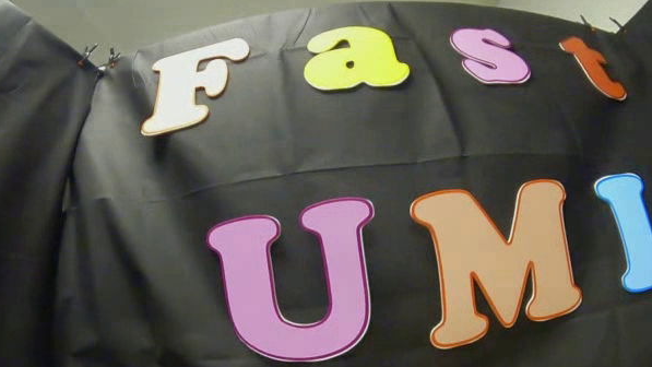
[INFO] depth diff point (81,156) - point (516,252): 182 millimeters.
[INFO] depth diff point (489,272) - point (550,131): -95 millimeters.
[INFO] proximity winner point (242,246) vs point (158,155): Point (242,246).
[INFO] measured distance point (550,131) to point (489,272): 391 millimeters.
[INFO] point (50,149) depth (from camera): 684 millimeters.
